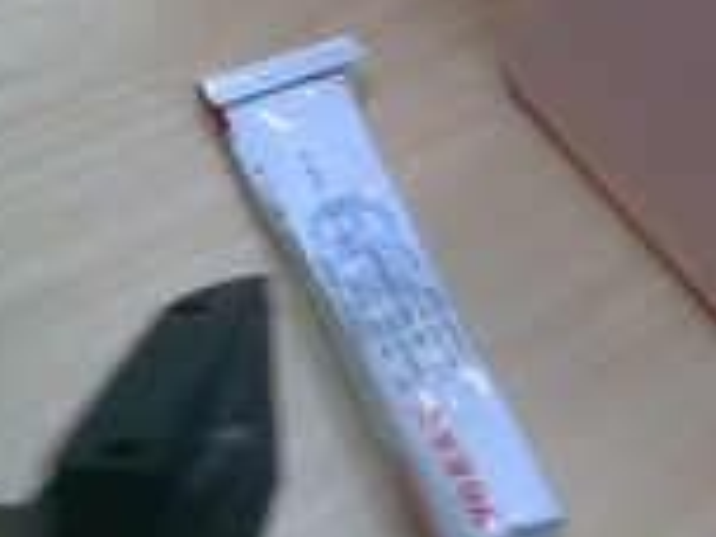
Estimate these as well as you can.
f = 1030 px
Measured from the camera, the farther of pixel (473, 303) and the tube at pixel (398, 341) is pixel (473, 303).
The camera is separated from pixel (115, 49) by 21.5cm.
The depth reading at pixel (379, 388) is 17.2cm.
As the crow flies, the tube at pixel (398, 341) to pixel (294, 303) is 2.7cm.
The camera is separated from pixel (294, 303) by 19.3cm.
